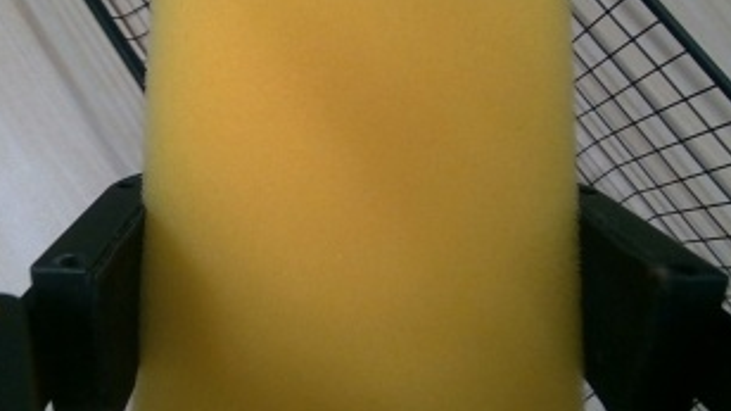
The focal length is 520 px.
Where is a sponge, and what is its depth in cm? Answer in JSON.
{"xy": [364, 165], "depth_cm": 7.7}
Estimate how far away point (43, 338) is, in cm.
6.5
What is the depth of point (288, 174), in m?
0.077
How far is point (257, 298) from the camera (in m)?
0.077
